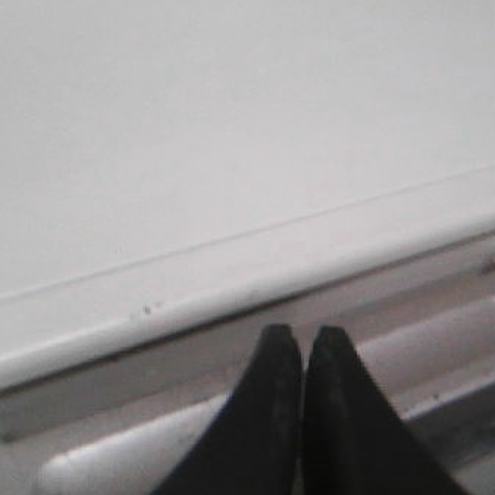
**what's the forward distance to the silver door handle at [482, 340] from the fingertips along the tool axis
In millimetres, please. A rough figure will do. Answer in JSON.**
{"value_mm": 23}

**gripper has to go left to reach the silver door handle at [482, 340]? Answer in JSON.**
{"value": false}

